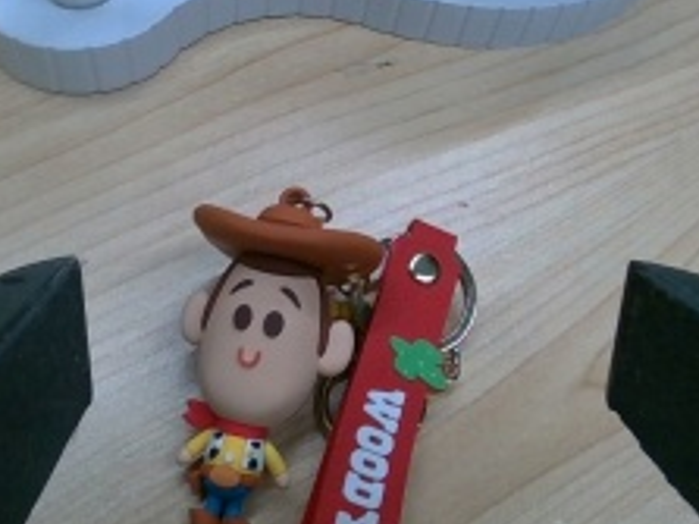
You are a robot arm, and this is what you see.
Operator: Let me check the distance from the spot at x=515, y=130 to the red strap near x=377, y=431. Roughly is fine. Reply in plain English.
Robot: Around 11 centimetres, point to point.
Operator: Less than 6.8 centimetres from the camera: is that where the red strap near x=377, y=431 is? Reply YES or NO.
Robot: NO.
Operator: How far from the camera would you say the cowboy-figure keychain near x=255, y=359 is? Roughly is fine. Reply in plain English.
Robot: 13 centimetres or so.
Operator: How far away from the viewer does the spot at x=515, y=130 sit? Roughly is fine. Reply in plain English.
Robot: The camera is 20 centimetres from the spot at x=515, y=130.
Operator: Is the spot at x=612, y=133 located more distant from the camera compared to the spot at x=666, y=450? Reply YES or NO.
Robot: YES.
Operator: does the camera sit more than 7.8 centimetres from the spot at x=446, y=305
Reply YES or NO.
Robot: YES.
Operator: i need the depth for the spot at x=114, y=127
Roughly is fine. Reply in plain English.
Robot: About 18 centimetres.
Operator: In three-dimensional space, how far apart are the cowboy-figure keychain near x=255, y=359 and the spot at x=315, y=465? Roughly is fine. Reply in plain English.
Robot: I get 3 centimetres.
